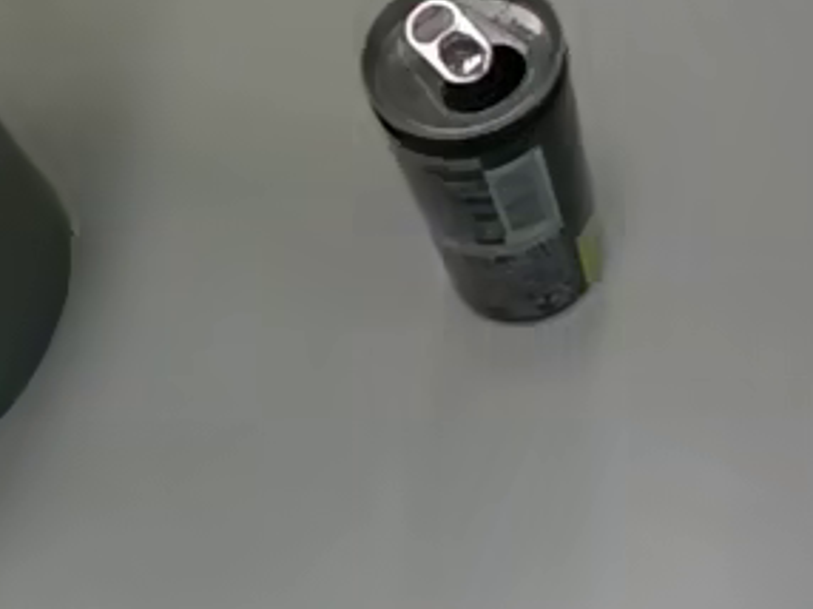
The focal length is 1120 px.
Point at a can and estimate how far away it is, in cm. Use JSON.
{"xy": [478, 98], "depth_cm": 28.0}
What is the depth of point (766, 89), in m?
0.39
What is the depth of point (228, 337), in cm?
38.3
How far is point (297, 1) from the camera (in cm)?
43.4
